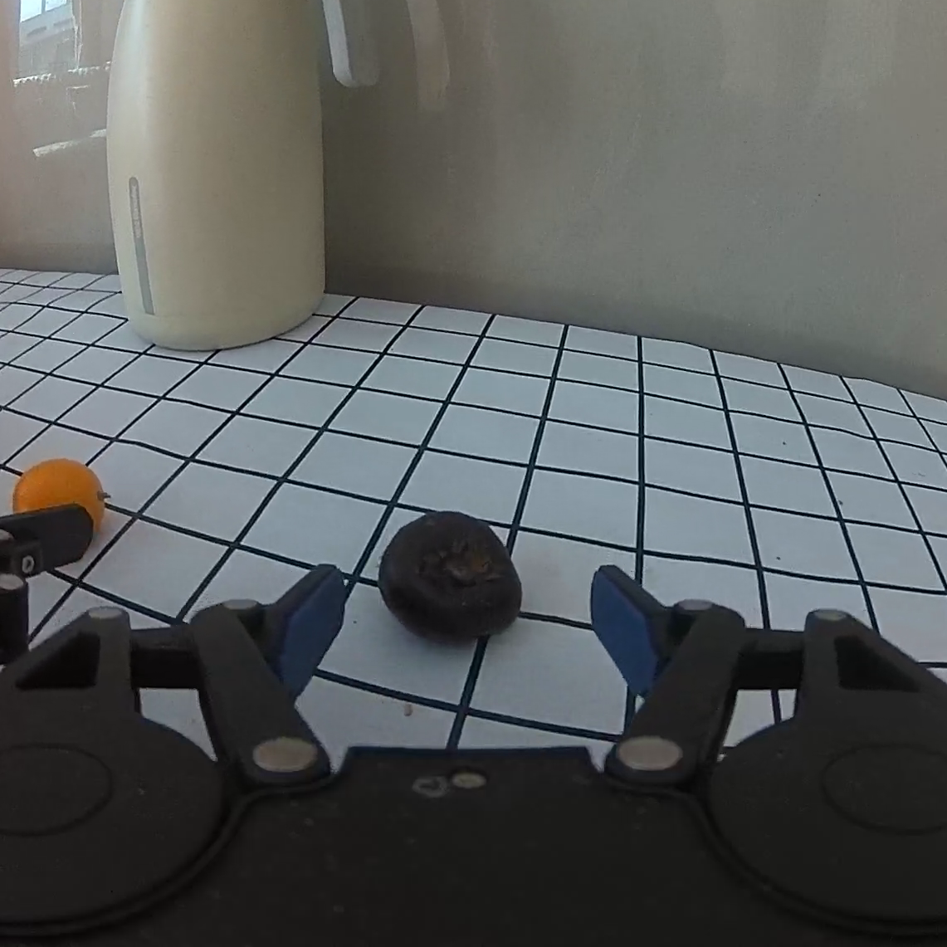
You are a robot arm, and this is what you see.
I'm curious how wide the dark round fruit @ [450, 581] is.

4.0 centimetres

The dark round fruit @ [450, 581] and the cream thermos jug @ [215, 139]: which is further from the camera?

the cream thermos jug

